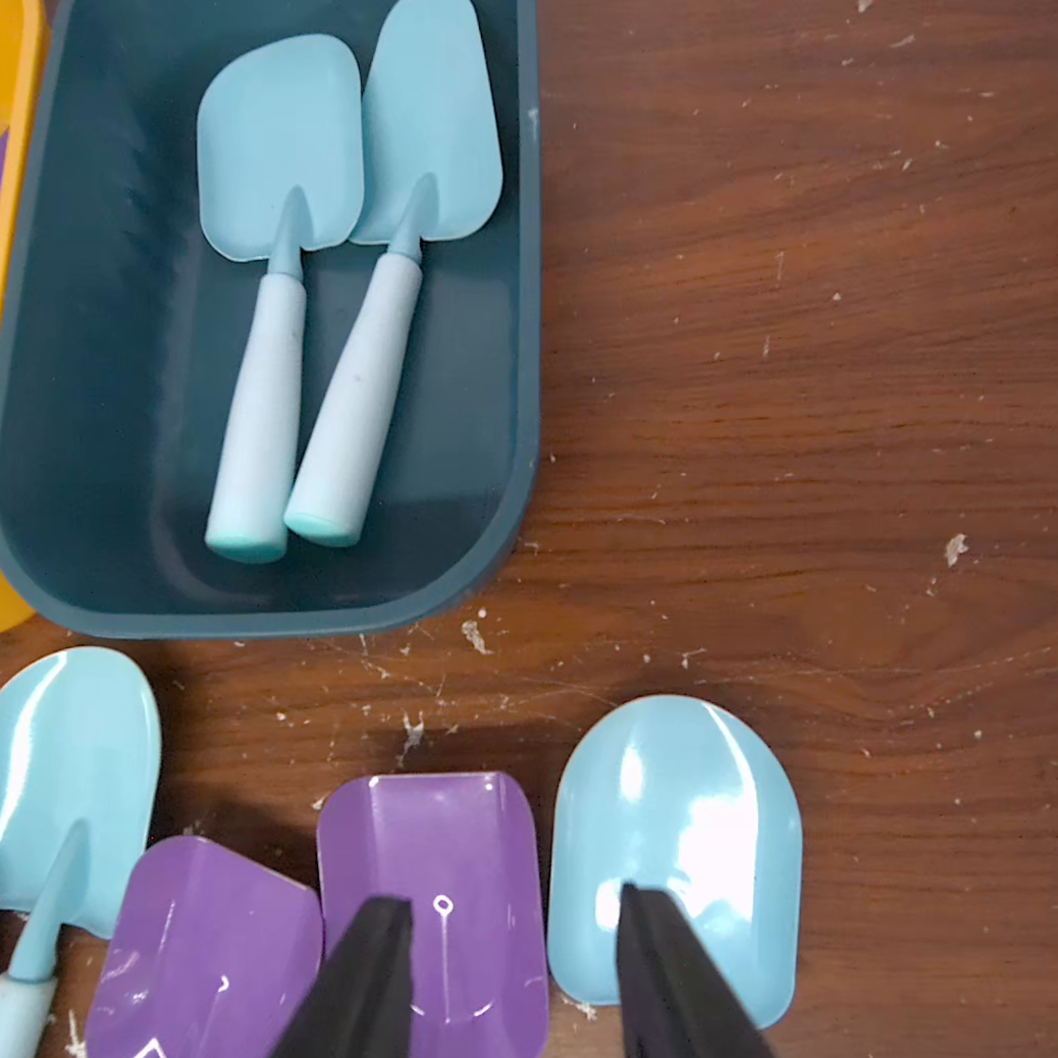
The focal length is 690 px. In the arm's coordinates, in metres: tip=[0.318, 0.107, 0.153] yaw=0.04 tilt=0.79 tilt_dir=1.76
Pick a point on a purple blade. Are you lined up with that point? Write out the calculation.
Purple blade: at (477, 852)
Where the gripper would land if it went straight down: (560, 857)
Error right in the picture ~ -0.025 m
Error up in the picture ~ 0.001 m
Picture right, in the arm's axes = (cos(yaw), sin(yaw)) = (cos(0.04), sin(0.04)) = (0.999, 0.040)
Picture up, in the arm's axes = (-sin(yaw), cos(yaw)) = (-0.040, 0.999)
Move = error right * picture right + error up * picture up = -0.025 * (0.999, 0.040) + 0.001 * (-0.040, 0.999) = (-0.025, 0.000) m
Target = tip + move = (0.318, 0.107) + (-0.025, 0.000) = (0.293, 0.107) m
Distance to move = sqrt((-0.025)**2 + 0.000**2) = 0.025 m
Lined up (within 0.02 m)? 0.025 >= 0.02, so no
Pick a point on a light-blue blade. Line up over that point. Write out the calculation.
Light-blue blade: at (698, 796)
Where the gripper would land if it went straight down: (560, 857)
Error right in the picture ~ 0.042 m
Error up in the picture ~ 0.016 m
Picture right, in the arm's axes = (cos(yaw), sin(yaw)) = (cos(0.04), sin(0.04)) = (0.999, 0.040)
Picture up, in the arm's axes = (-sin(yaw), cos(yaw)) = (-0.040, 0.999)
Move = error right * picture right + error up * picture up = 0.042 * (0.999, 0.040) + 0.016 * (-0.040, 0.999) = (0.041, 0.018) m
Target = tip + move = (0.318, 0.107) + (0.041, 0.018) = (0.359, 0.125) m
Distance to move = sqrt(0.041**2 + 0.018**2) = 0.045 m
Already lined up (within 0.02 m)? 0.045 >= 0.02, so no
